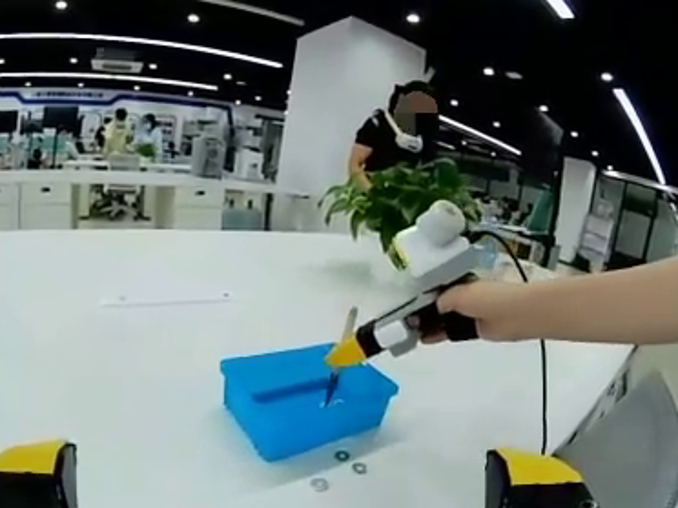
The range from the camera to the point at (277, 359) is 42.9 centimeters.
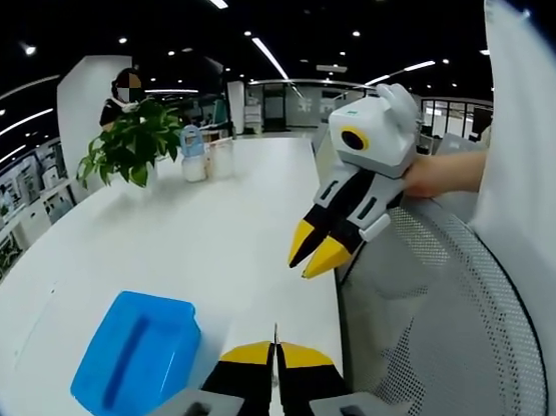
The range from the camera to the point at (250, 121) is 590.5 centimeters.
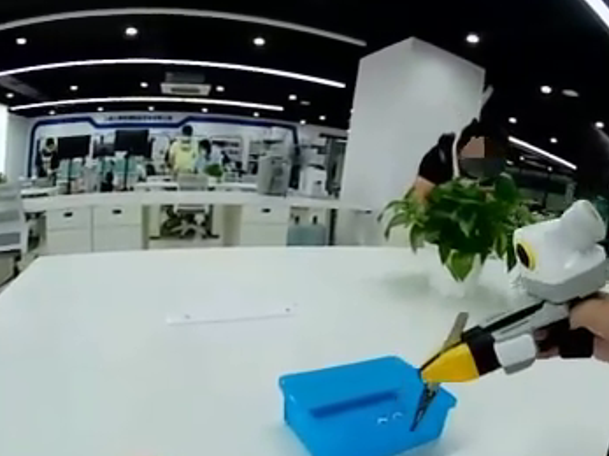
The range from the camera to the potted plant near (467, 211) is 79.4 centimeters.
